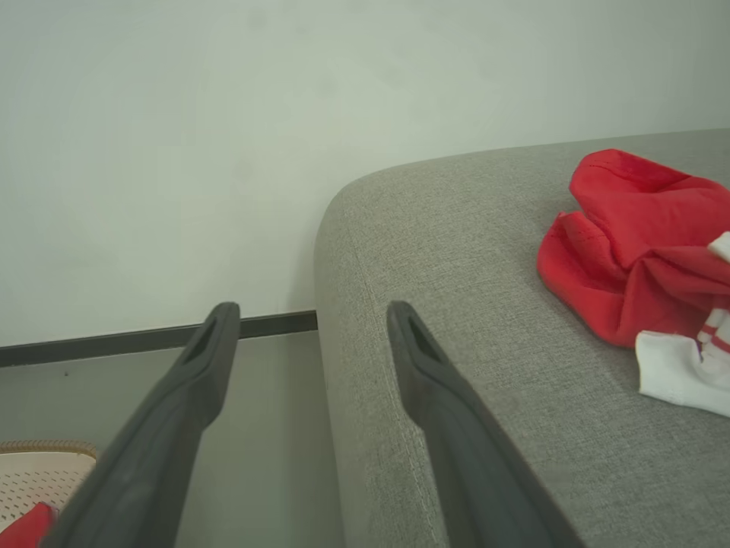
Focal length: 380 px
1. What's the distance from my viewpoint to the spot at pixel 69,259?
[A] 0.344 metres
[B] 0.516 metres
[B] 0.516 metres
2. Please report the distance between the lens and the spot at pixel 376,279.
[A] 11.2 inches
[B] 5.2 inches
[A] 11.2 inches
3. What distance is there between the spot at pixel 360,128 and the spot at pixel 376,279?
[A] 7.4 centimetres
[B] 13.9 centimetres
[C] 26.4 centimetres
[C] 26.4 centimetres
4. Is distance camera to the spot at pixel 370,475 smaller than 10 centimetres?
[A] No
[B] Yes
[A] No
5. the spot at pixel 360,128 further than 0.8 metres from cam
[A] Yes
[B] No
[B] No
